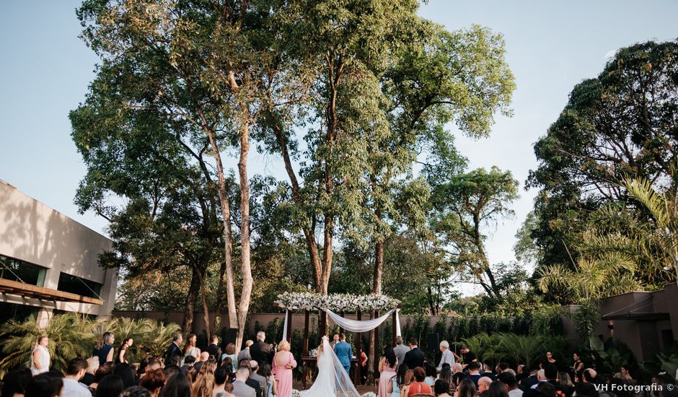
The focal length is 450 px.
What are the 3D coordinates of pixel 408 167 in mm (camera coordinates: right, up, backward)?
(2839, 1250, -18531)

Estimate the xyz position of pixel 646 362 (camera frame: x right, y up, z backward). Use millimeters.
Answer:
(6919, -3691, -10219)

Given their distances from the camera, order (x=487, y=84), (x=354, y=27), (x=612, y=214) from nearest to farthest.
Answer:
(x=612, y=214) < (x=354, y=27) < (x=487, y=84)

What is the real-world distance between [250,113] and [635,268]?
12.8 meters

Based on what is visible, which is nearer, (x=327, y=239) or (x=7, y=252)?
(x=7, y=252)

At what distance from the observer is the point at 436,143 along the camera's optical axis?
22344mm

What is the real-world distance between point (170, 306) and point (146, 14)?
56.4 ft

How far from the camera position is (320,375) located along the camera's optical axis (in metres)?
11.6

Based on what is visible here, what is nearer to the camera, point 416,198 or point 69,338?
point 69,338

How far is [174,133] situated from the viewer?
2077cm

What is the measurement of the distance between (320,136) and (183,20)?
657 cm

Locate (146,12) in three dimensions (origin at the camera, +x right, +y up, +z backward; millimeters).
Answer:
(-6526, 6282, -15367)

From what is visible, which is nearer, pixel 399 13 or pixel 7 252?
pixel 7 252

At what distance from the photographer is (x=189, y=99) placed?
17484 millimetres

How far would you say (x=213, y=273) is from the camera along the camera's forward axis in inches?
1265

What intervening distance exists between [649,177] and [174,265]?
22.1 m

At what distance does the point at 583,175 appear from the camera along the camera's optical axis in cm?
2295

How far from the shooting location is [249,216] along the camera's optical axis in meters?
18.9

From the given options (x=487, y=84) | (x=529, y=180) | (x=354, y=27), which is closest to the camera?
(x=354, y=27)

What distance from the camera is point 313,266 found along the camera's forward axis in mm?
17266

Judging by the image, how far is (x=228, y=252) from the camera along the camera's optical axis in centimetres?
1667

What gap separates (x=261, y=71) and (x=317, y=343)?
10.7m

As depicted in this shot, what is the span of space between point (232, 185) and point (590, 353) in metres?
15.1
